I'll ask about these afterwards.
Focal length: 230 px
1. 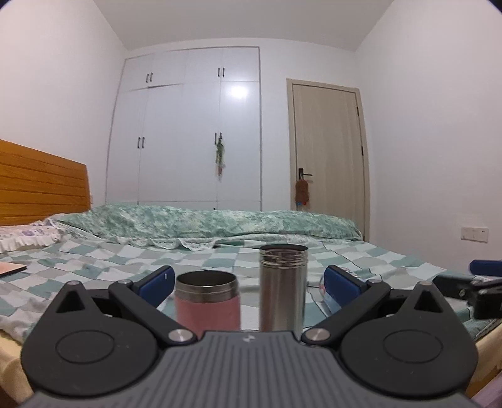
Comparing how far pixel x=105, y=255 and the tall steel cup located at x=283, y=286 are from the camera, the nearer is the tall steel cup located at x=283, y=286.
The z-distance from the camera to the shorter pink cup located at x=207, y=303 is 0.24 meters.
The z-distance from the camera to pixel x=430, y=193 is 1.46 meters.
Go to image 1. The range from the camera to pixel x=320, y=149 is 2.37 meters.
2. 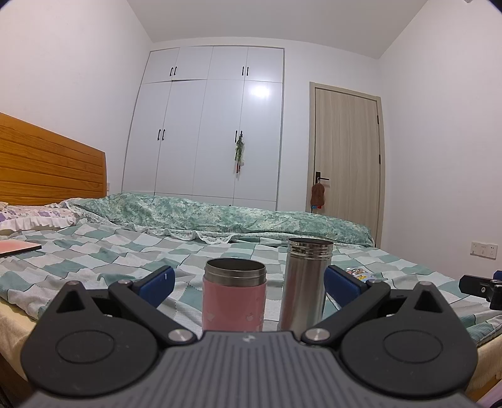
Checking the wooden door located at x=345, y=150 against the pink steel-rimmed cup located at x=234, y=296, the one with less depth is the pink steel-rimmed cup.
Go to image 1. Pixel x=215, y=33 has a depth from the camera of 2.22 meters.
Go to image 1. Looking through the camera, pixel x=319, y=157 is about 2.37 meters away.
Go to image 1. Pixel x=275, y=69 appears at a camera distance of 2.35 meters.
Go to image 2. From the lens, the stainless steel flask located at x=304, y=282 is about 0.28 meters away.
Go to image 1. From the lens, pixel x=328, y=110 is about 2.38 meters away.
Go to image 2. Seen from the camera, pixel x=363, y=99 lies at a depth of 2.34 meters.
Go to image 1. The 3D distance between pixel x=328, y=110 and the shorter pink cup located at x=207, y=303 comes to 2.61 meters.
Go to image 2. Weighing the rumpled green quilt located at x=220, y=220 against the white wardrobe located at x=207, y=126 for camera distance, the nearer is the rumpled green quilt.
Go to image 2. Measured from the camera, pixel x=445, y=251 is 1.34 meters away.
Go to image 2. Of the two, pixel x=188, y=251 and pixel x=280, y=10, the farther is pixel x=280, y=10.
